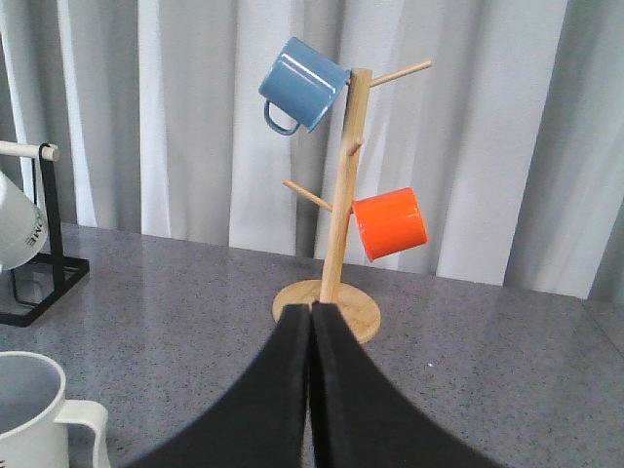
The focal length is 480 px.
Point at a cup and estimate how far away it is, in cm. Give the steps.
Pixel: (304, 82)
Endpoints: (268, 72), (326, 110)
Size in pixels = √((326 − 268)² + (110 − 72)²) = 69 px
Real size ≈ 6.7 cm
Distance = focal length × real size ÷ size in pixels = 480 × 6.7 ÷ 69 = 46.6 cm
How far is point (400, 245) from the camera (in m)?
0.52
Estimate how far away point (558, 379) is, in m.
0.52
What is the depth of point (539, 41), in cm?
56.2
